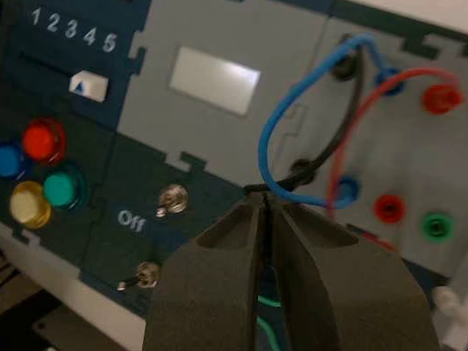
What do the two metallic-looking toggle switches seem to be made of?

They seem to be made of shiny metal.

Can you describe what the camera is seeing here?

A dark two-fingered gripper reaches over a grey and dark panel made of interlocking pieces. The panel holds coloured round buttons, metal toggle switches, a white slider beside a row of numbers, a blank pale rectangle and several coloured sockets. Blue, black and red cables loop across the right side, and part of the view is blurry.

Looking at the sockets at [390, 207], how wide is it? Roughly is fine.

15 millimetres or so.

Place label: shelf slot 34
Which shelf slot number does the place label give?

Slot 34

